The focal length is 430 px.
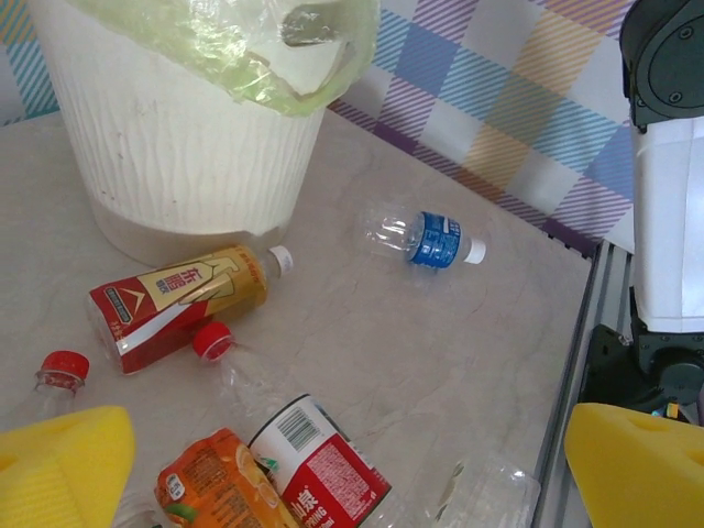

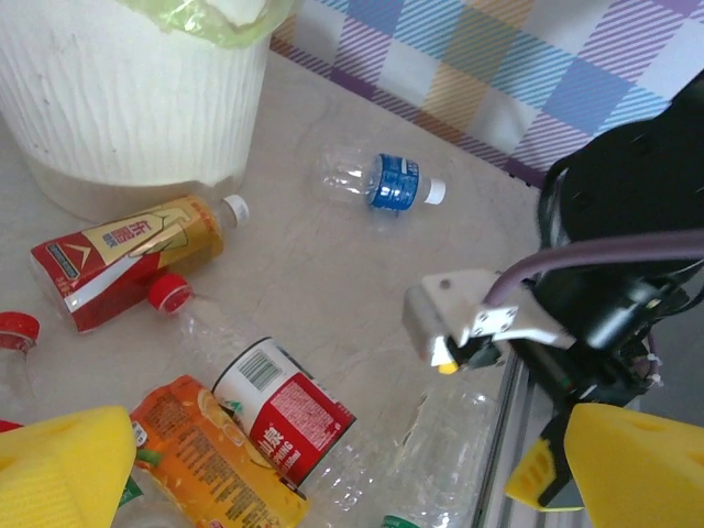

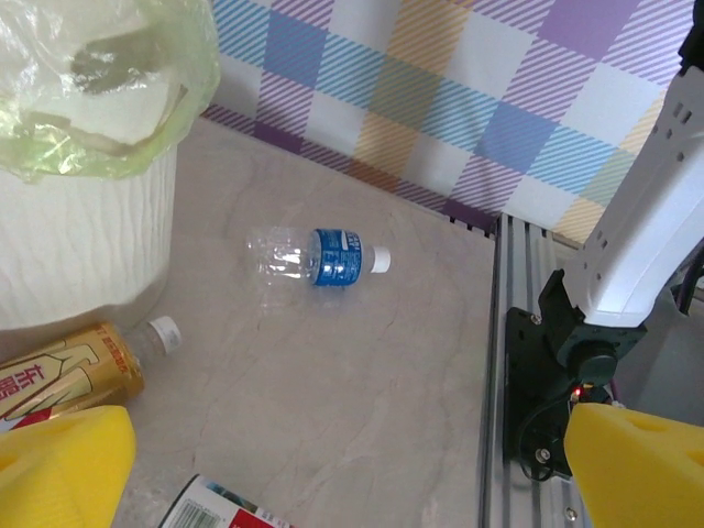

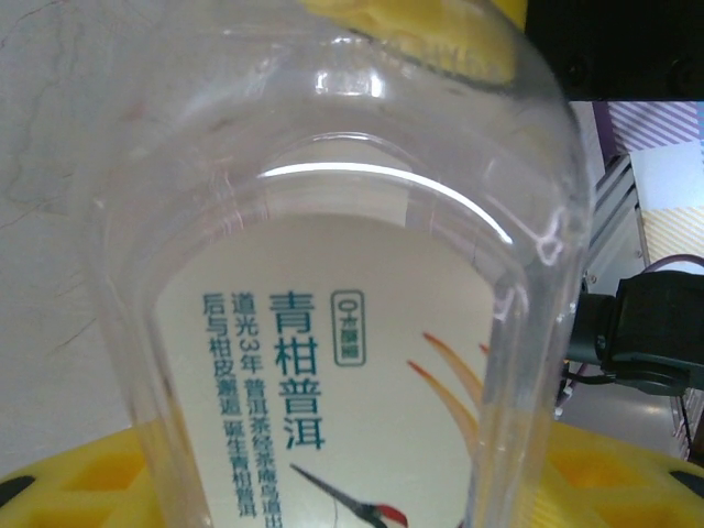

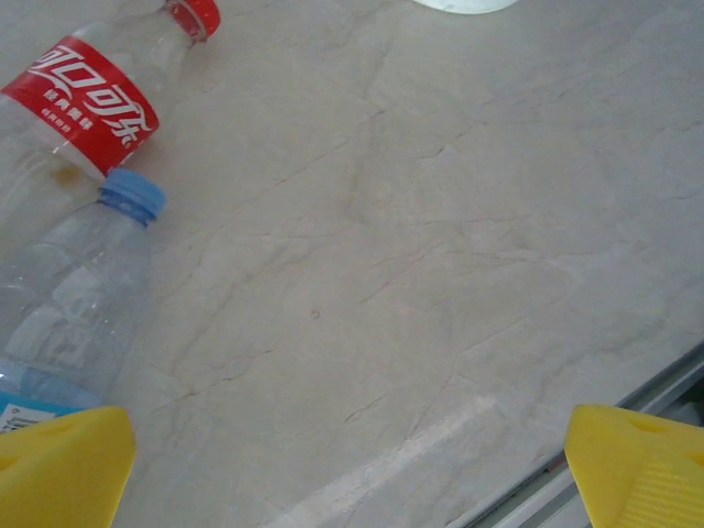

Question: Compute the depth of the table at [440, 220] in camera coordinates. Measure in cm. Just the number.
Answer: 32

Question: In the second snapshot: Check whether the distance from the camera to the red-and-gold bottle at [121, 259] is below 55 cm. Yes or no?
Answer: yes

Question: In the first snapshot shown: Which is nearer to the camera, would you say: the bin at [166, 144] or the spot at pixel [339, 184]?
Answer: bin at [166, 144]

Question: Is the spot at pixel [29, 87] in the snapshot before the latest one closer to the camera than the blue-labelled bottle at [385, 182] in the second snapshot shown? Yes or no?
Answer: yes

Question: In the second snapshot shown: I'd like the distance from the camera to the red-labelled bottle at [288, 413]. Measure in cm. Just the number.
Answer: 29

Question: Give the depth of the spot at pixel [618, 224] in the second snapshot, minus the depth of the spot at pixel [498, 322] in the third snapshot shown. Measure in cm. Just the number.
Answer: -38

